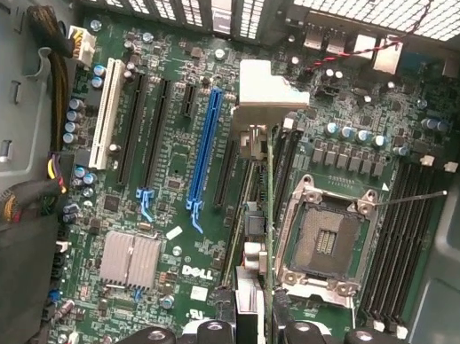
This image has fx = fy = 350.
the empty processor socket at [325, 239] width - 0.05 meters
estimated depth of the motherboard at [161, 273] - 0.30 meters
